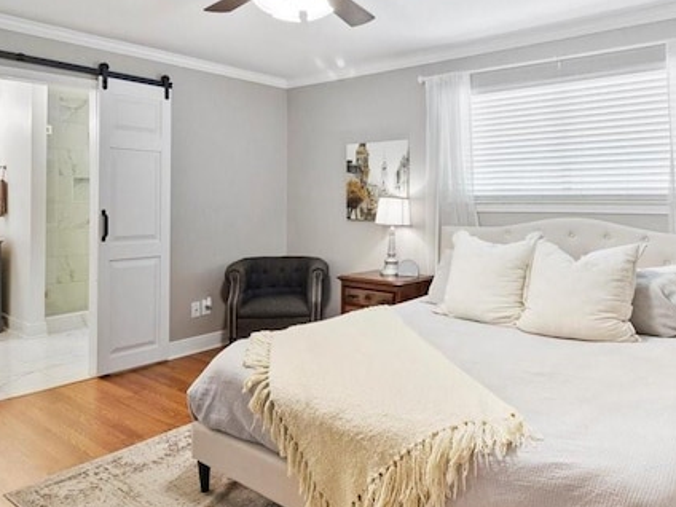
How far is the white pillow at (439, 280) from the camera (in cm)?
345.1
